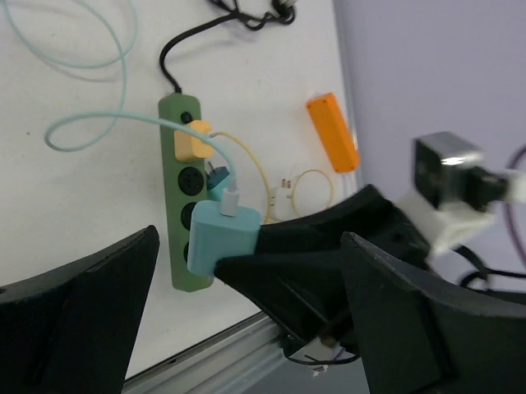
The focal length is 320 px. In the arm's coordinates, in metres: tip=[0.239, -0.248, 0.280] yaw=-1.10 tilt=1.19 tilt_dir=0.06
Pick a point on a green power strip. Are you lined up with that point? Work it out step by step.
Green power strip: pixel (185, 178)
Going straight down, the gripper lands at: (185, 237)
Gap right in the picture ≈ 0.105 m
Gap up in the picture ≈ 0.076 m
Picture right, in the arm's axes = (cos(yaw), sin(yaw)) = (cos(-1.10), sin(-1.10)) = (0.454, -0.891)
Picture up, in the arm's axes = (-sin(yaw), cos(yaw)) = (0.891, 0.454)
Move = gap right × picture right + gap up × picture up = 0.105 × (0.454, -0.891) + 0.076 × (0.891, 0.454) = (0.115, -0.059) m
Goal = tip + move = (0.239, -0.248) + (0.115, -0.059) = (0.354, -0.307) m
Distance to move = √(0.115² + (-0.059)²) = 0.129 m
Lined up (within 0.02 m)? 0.129 ≥ 0.02, so no
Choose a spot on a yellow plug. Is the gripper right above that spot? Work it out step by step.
Yellow plug: pixel (191, 149)
Going straight down, the gripper lands at: (185, 237)
Gap right in the picture ≈ 0.088 m
Gap up in the picture ≈ 0.101 m
Picture right, in the arm's axes = (cos(yaw), sin(yaw)) = (cos(-1.10), sin(-1.10)) = (0.454, -0.891)
Picture up, in the arm's axes = (-sin(yaw), cos(yaw)) = (0.891, 0.454)
Move = gap right × picture right + gap up × picture up = 0.088 × (0.454, -0.891) + 0.101 × (0.891, 0.454) = (0.130, -0.033) m
Goal = tip + move = (0.239, -0.248) + (0.130, -0.033) = (0.369, -0.281) m
Distance to move = √(0.130² + (-0.033)²) = 0.134 m
Lined up (within 0.02 m)? 0.134 ≥ 0.02, so no
